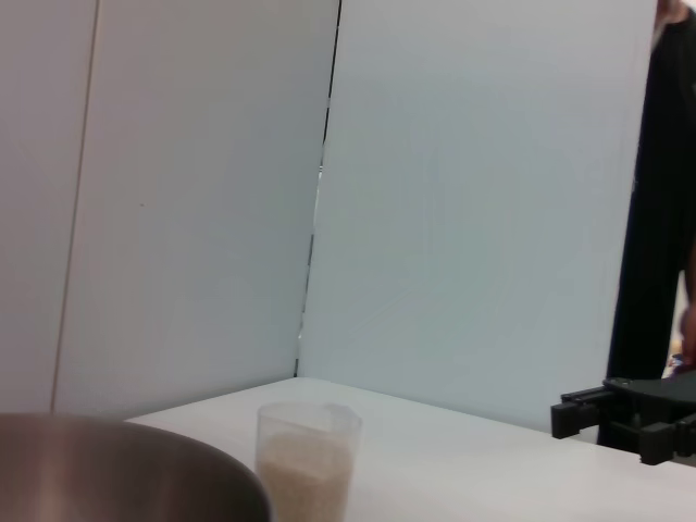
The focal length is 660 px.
How far is point (547, 194) from where the picture was taken?
around 79.3 centimeters
As seen in the photo, which lies farther from the camera: point (533, 446) or point (51, 153)?
point (533, 446)
Estimate how far from the lens point (128, 328) is.
around 64.1 centimeters
Estimate depth: point (661, 498).
around 59.2 centimeters
What depth would a depth sensor at the camera report for point (513, 430)?
around 77.2 centimeters
depth from camera for point (507, 390)
around 81.4 centimeters
